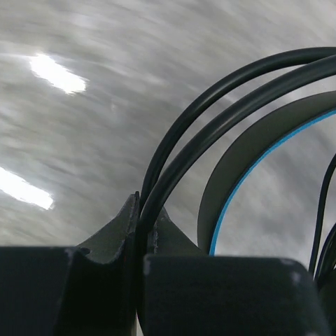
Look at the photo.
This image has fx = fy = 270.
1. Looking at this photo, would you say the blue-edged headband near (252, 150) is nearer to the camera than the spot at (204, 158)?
yes
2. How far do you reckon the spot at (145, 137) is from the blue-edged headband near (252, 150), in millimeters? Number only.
129
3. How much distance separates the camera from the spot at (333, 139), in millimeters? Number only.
284
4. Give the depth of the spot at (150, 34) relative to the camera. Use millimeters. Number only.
214
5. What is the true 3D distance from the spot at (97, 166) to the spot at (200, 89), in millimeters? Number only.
109
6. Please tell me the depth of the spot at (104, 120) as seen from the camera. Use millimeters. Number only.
219
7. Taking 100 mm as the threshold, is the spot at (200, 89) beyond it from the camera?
yes
